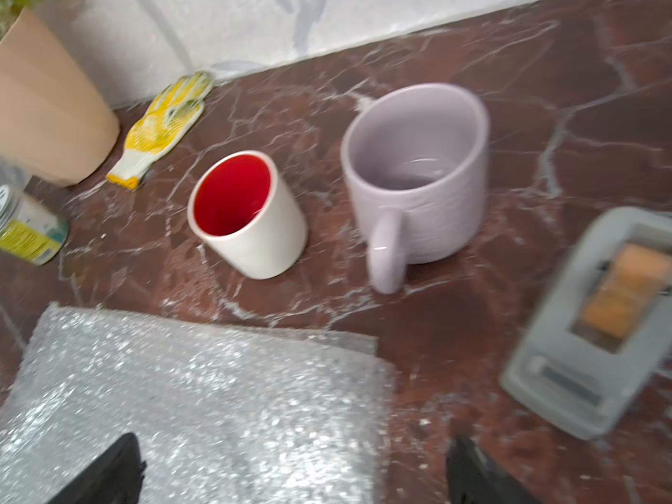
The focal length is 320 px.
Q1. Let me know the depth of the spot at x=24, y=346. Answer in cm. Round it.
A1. It's 38 cm away.

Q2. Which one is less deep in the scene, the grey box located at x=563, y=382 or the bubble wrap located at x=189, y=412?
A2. The nearer one is the grey box.

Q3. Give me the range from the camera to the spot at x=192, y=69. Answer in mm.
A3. That's 534 mm.

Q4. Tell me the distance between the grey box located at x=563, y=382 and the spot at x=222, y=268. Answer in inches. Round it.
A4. They're about 11 in apart.

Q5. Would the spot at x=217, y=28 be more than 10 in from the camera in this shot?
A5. Yep

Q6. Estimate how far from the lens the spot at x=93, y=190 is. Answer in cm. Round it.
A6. It's roughly 48 cm from the lens.

